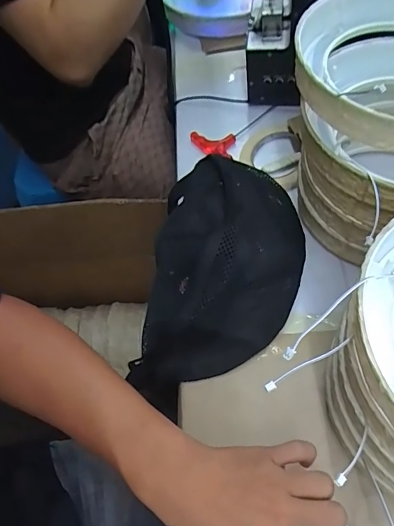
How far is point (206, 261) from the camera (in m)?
0.417
